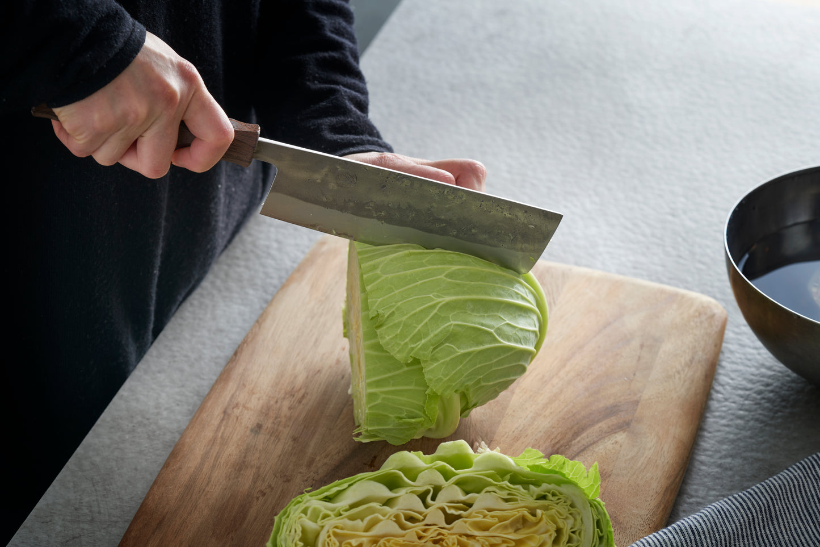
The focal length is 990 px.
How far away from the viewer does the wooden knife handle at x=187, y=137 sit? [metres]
0.522

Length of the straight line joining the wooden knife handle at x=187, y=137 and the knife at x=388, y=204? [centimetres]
11.5

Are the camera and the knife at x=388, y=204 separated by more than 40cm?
yes

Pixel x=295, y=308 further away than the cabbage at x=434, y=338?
yes

